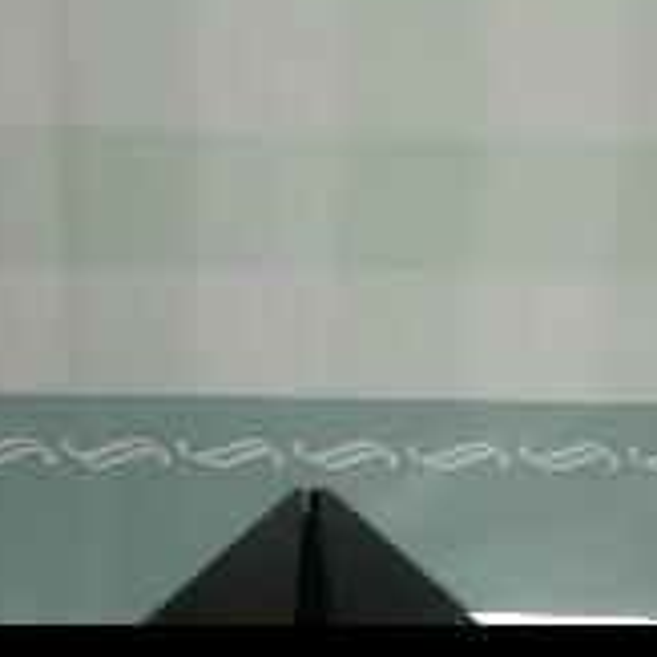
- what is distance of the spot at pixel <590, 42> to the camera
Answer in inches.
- 10.7 in
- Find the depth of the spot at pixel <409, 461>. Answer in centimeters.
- 30.7 cm
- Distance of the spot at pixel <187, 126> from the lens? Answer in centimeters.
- 26.9 cm
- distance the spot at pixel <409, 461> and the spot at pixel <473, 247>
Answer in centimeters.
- 7.4 cm
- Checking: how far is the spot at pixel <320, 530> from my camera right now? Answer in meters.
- 0.170 m
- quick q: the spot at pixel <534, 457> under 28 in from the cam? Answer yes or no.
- Yes
